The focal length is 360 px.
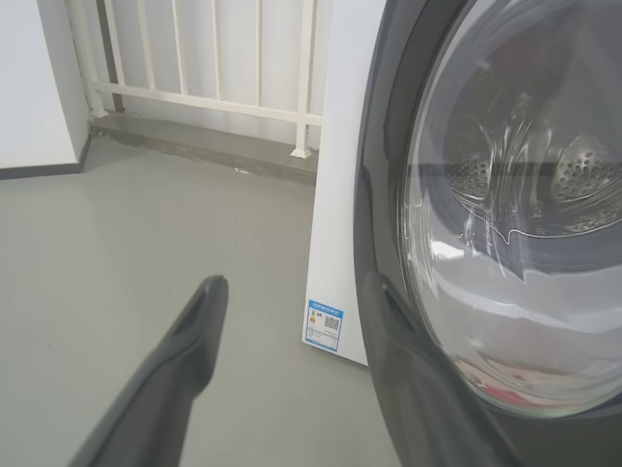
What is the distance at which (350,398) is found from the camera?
655 mm

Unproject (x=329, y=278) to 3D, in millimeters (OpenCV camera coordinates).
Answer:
(32, 79, 630)

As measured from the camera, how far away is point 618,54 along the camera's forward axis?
380 millimetres

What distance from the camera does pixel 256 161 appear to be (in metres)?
1.332

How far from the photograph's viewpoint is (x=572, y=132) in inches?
17.52

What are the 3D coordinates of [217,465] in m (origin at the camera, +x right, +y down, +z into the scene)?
(-0.142, 0.353, 0.535)

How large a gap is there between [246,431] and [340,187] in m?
0.427

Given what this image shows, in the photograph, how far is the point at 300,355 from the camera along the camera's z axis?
73.0 centimetres

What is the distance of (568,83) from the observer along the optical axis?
1.376 feet

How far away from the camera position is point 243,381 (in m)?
0.668

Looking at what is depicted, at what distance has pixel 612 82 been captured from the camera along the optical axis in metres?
0.399

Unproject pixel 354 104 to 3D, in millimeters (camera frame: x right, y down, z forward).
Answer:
(57, -168, 460)

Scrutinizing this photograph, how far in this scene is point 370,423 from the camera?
615 mm

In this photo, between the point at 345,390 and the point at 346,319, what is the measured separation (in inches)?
5.40
